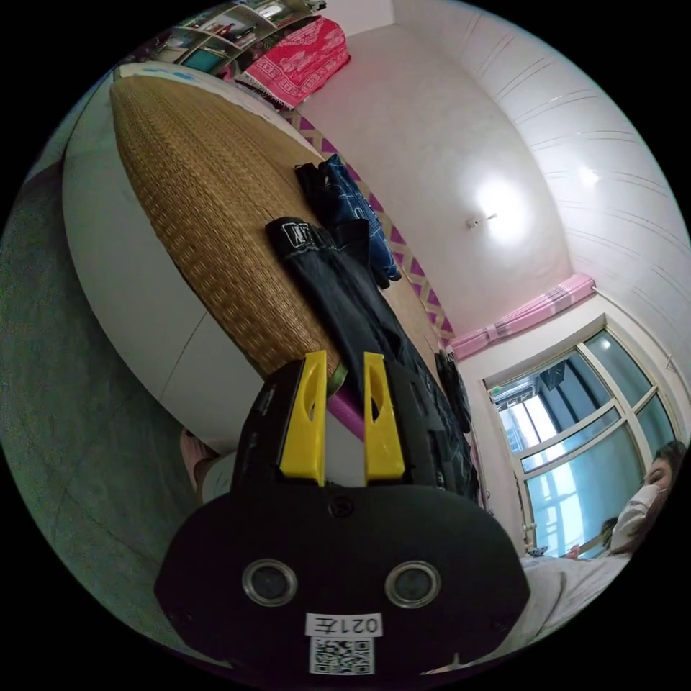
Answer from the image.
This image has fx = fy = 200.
the spot at (484, 263) distance to camera: 6.5 feet.
the spot at (520, 349) distance to camera: 6.1 feet.
the spot at (497, 391) distance to camera: 6.0 feet.
the spot at (510, 370) distance to camera: 6.0 feet.
the spot at (523, 366) distance to camera: 5.8 feet.
the spot at (486, 328) distance to camera: 7.3 feet.
